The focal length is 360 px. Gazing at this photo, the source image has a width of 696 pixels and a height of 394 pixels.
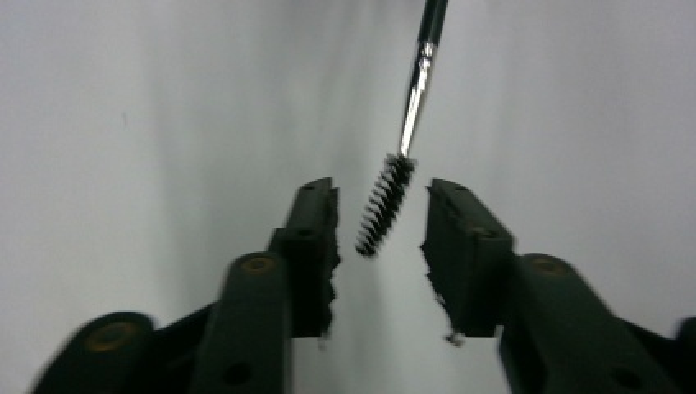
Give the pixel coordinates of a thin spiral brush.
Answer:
[384,206]

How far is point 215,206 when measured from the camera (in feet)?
0.613

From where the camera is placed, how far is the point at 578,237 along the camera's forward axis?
0.553 feet

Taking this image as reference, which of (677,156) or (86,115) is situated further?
(86,115)

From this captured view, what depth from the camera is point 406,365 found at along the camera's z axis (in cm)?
17.8

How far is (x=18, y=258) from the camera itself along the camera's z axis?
0.655 feet

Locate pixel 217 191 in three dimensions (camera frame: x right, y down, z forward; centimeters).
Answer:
(-6.8, -0.3, 18.6)

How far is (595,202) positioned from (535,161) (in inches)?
1.32

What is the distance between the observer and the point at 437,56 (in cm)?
17.4

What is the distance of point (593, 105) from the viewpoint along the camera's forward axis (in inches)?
6.55

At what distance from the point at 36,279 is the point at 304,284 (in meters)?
0.207

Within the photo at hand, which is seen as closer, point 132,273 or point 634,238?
point 634,238

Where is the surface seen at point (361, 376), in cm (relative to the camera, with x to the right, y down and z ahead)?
(0.8, 9.2, 18.1)

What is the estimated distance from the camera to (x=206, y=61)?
0.610ft

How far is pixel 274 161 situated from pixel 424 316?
10.8 centimetres

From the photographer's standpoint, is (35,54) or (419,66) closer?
(419,66)

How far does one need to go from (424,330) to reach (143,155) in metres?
0.174

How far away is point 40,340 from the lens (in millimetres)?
199
